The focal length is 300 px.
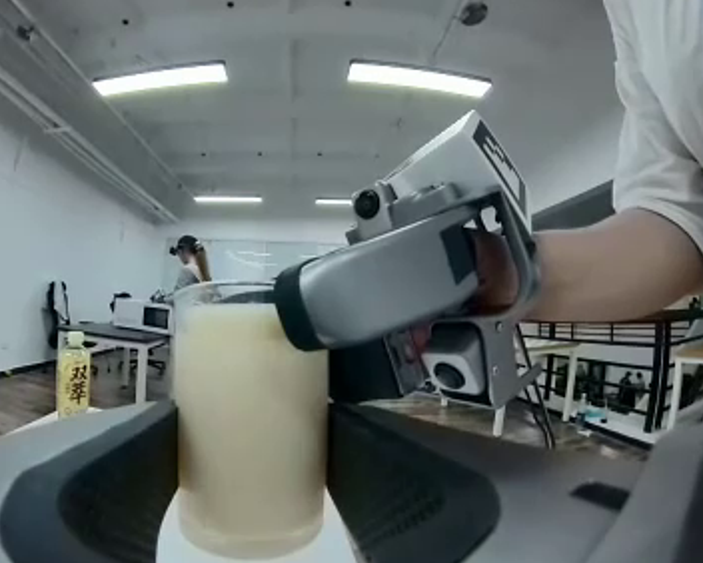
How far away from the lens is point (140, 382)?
5.818 ft

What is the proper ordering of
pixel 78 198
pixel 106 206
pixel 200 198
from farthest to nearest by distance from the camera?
pixel 200 198, pixel 106 206, pixel 78 198

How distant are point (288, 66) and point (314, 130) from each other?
138.4cm

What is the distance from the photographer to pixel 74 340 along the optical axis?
0.39 m

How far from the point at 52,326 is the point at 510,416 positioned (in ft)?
17.76

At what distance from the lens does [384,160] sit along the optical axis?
17.492 feet

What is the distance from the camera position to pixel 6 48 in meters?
1.08

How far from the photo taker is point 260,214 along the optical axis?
221.45 inches

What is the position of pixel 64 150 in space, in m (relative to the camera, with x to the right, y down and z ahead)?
(-3.500, -1.707, 2.468)

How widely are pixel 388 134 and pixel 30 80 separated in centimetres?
470.2

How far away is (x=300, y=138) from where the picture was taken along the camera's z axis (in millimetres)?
4445

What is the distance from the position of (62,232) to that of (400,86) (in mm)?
4613

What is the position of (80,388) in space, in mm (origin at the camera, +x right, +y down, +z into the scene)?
(-470, 209, 386)

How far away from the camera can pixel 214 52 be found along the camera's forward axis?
2.48 metres

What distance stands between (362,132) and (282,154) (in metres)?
1.45

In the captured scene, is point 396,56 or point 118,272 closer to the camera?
point 396,56

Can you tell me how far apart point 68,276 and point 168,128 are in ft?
8.79

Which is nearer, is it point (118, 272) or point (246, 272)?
point (118, 272)

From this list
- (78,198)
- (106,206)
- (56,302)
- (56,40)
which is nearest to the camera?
(56,40)

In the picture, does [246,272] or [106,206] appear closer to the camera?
[106,206]

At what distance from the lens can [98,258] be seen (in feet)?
11.04

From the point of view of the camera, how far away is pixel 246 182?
5635mm

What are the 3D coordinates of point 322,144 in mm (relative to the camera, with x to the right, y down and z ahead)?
(-387, -2229, 4686)
